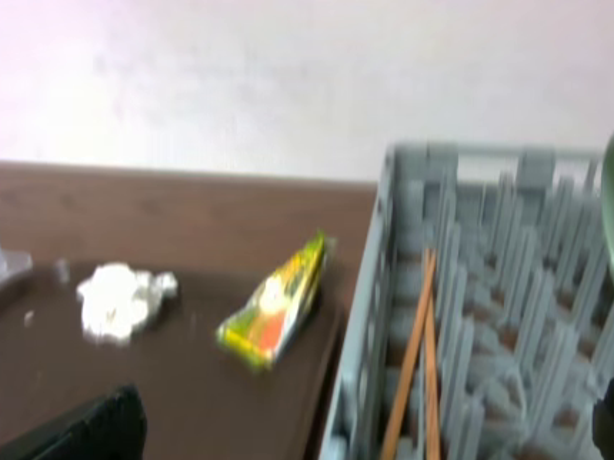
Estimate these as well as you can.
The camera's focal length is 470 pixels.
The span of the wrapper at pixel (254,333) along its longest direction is 9.7 cm.
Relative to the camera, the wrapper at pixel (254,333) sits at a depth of 34.8 cm.
